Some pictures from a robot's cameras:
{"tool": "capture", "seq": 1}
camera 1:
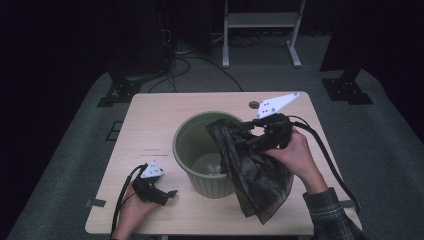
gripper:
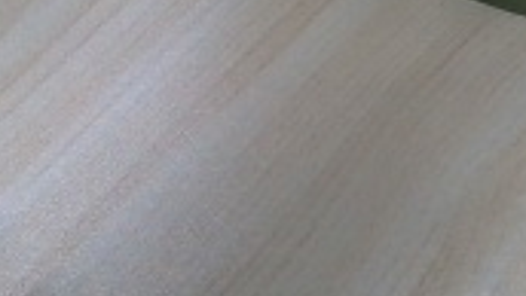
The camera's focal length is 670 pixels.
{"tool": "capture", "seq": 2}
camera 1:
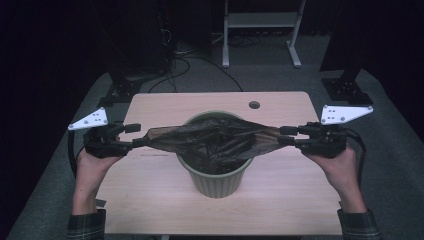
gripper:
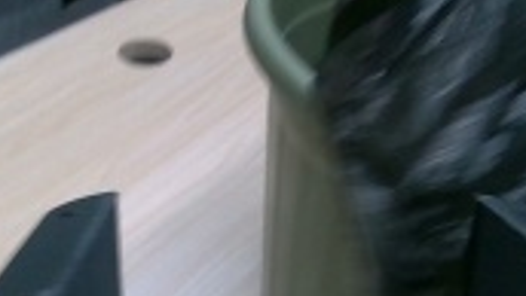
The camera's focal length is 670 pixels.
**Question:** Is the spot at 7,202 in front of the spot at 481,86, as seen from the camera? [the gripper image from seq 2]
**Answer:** no

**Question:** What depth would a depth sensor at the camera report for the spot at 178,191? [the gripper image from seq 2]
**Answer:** around 46.1 cm

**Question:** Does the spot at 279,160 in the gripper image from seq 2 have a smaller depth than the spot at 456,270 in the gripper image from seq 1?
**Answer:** no

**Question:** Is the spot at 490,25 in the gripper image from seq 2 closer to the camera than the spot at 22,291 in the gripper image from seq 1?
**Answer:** no

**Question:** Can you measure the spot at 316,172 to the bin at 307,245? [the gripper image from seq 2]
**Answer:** around 3.7 cm

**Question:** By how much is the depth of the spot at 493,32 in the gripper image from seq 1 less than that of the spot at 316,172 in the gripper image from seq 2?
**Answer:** 9.3 cm

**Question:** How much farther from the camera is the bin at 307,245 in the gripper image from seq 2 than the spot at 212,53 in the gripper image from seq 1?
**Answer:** 12.2 cm

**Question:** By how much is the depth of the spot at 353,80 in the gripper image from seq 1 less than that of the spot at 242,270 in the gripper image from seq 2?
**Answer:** 28.5 cm

